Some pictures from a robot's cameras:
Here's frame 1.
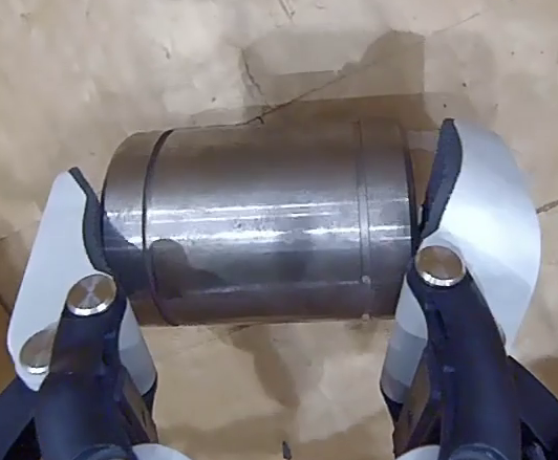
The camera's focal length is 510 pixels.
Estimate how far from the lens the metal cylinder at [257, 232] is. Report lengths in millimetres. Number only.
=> 109
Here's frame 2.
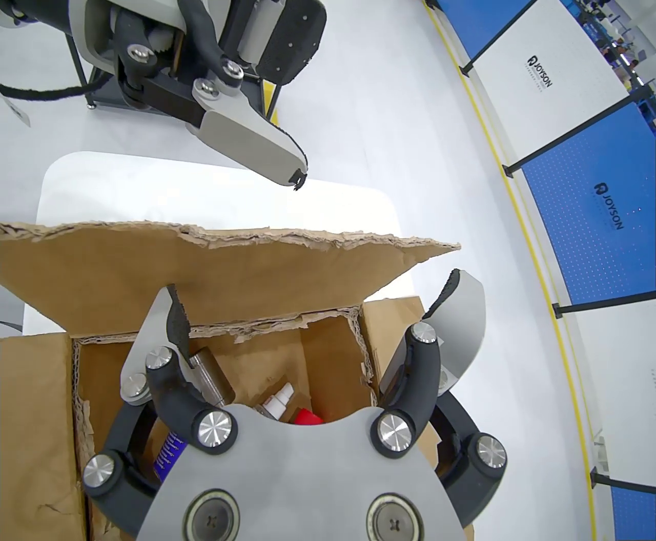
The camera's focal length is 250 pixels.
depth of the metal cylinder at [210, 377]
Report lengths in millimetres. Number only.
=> 278
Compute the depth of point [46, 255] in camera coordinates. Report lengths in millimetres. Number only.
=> 94
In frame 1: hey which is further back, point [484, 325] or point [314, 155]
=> point [314, 155]
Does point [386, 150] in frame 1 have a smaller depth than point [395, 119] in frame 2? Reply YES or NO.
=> YES.
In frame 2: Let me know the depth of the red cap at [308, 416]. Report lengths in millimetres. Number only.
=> 311
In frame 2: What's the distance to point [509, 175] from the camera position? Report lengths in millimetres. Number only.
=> 2314
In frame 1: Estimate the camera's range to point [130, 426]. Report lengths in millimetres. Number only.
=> 78
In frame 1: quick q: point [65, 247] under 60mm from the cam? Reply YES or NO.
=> NO.
